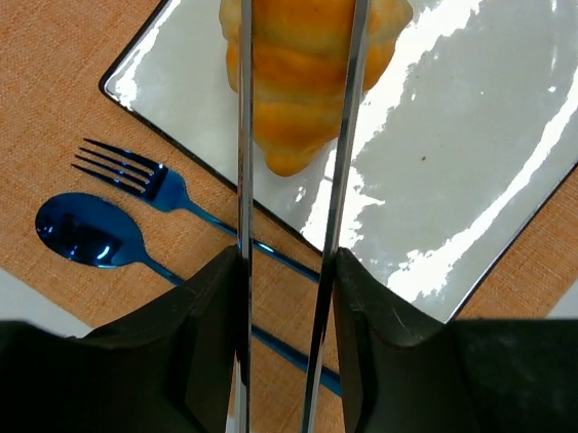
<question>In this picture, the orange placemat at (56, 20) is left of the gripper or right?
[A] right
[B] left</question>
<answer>[B]</answer>
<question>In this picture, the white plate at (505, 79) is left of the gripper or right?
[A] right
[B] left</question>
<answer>[A]</answer>
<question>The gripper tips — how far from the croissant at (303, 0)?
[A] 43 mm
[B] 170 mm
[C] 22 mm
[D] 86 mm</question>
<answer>[D]</answer>
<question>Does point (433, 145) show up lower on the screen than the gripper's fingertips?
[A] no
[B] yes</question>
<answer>[A]</answer>
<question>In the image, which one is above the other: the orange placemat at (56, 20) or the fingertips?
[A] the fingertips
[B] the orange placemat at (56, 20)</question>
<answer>[B]</answer>
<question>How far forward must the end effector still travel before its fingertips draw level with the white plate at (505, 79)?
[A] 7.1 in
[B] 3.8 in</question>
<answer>[B]</answer>
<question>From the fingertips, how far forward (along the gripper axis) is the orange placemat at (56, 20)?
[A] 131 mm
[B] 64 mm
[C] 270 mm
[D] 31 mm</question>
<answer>[A]</answer>
